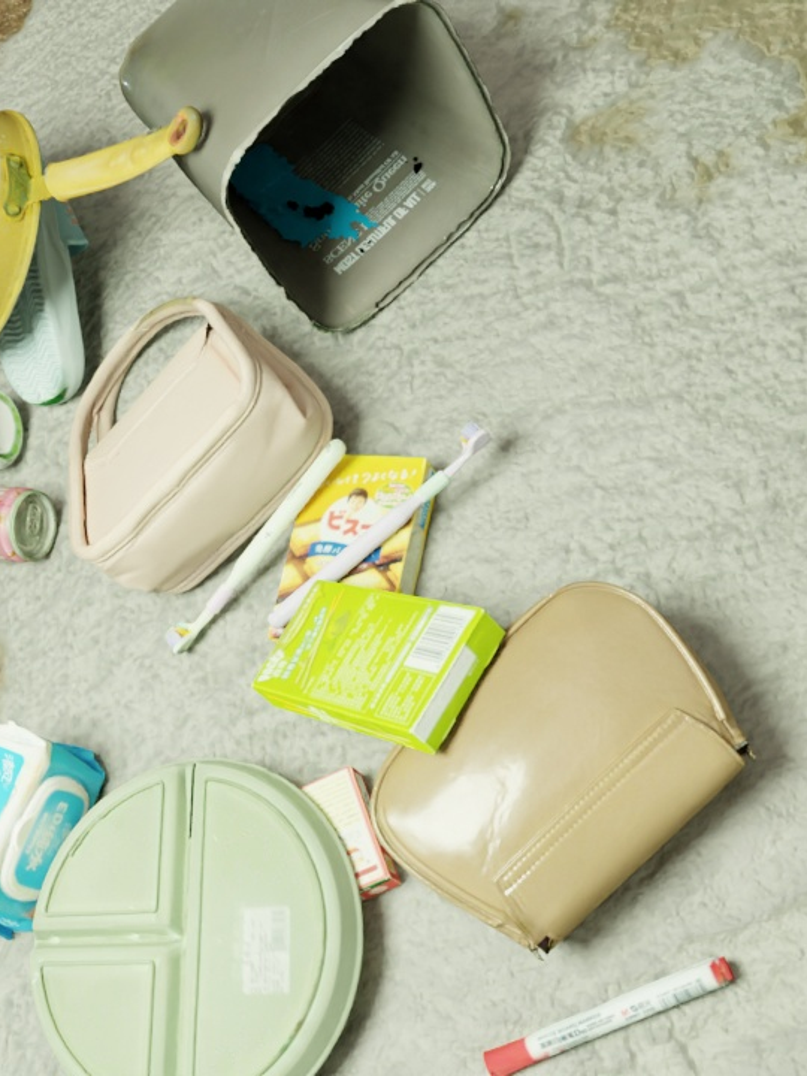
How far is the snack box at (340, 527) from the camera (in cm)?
92.8
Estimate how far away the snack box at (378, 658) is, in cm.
82.2
